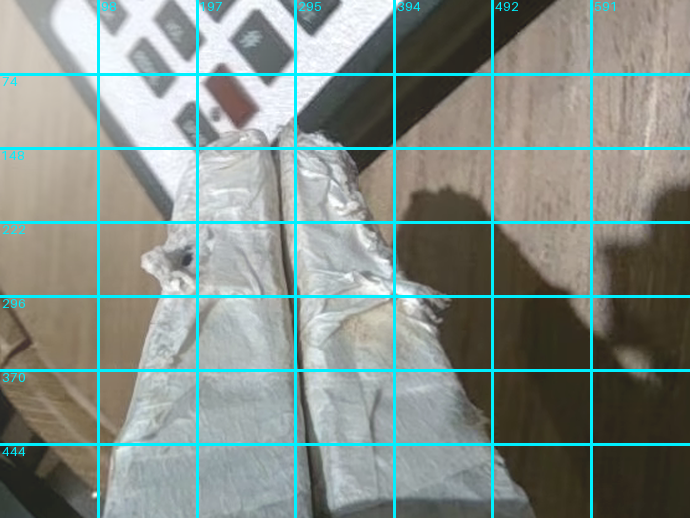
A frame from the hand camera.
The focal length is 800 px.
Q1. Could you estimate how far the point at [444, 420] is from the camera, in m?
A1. 0.082 meters

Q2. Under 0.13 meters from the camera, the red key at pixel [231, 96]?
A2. no

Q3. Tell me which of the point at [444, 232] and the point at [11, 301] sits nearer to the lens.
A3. the point at [444, 232]

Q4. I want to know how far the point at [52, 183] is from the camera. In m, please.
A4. 0.239 meters

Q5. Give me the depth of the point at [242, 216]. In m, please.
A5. 0.100 meters

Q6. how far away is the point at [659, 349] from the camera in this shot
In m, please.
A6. 0.195 meters

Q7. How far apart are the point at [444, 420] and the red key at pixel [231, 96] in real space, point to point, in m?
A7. 0.122 meters

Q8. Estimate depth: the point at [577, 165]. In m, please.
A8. 0.195 meters

